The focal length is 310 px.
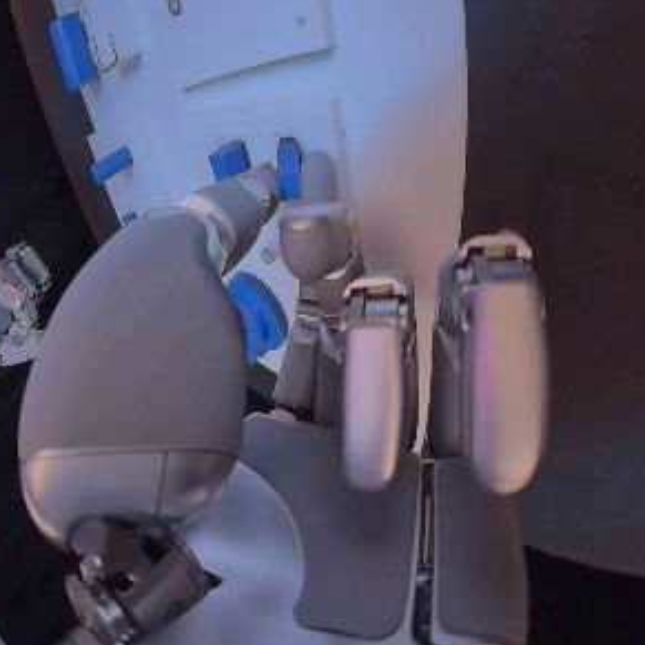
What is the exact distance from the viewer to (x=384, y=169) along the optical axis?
0.13 meters

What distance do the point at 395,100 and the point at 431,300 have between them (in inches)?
3.21

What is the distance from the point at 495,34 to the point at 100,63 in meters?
0.26

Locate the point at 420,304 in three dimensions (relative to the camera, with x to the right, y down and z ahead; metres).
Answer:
(0.052, -0.006, 0.159)

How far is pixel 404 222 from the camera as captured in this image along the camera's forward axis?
0.14 metres

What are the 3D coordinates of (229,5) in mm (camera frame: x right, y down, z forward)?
(-39, -117, 102)

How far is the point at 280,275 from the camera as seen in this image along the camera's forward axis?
8.37 inches

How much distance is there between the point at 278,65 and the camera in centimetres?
11.9

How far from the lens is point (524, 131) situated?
91 mm

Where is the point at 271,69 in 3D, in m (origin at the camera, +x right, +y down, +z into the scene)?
(-0.022, -0.096, 0.121)

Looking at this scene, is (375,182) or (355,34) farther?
(375,182)

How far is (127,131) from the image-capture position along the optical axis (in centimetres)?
20.5

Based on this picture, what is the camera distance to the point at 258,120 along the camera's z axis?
13.5 cm

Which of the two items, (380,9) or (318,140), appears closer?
(380,9)

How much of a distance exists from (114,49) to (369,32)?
7.09 inches

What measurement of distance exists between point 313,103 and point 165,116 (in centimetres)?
13.6

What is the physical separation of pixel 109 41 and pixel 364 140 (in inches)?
7.46

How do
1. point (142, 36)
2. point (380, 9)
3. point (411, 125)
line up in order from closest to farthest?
point (380, 9)
point (411, 125)
point (142, 36)

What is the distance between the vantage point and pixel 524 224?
111 mm

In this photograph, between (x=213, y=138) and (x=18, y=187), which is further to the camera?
(x=18, y=187)

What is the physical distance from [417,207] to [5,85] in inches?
41.43

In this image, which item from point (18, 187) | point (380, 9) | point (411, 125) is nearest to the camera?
point (380, 9)

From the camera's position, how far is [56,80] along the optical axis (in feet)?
0.86
